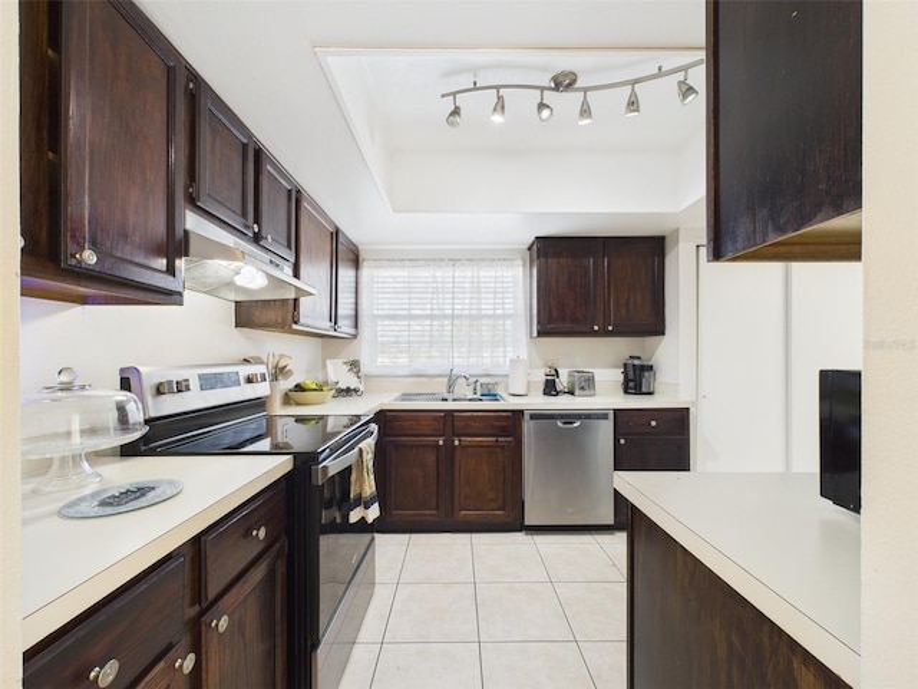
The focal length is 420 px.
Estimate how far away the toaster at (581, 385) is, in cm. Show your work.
Opposite edges: (567, 383), (595, 383)
Actual span ≈ 22.3 cm
Span in the image = 595 - 567 = 28 px
Distance from the camera = focal length * actual span / span in the image = 420 * 22.3 / 28 = 334.5 cm
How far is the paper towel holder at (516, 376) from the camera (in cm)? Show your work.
Opposite edges: (518, 357), (518, 396)
Actual span ≈ 30.1 cm
Span in the image = 396 - 357 = 39 px
Distance from the camera = focal length * actual span / span in the image = 420 * 30.1 / 39 = 324.2 cm
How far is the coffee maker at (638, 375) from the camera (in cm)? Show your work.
Opposite edges: (638, 356), (638, 394)
Actual span ≈ 29.2 cm
Span in the image = 394 - 356 = 38 px
Distance from the camera = focal length * actual span / span in the image = 420 * 29.2 / 38 = 322.7 cm
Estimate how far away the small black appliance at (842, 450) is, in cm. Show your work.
Opposite edges: (840, 369), (839, 506)
Actual span ≈ 27.5 cm
Span in the image = sqrt((840 - 839)^2 + (506 - 369)^2) = 137 px
Distance from the camera = focal length * actual span / span in the image = 420 * 27.5 / 137 = 84.3 cm
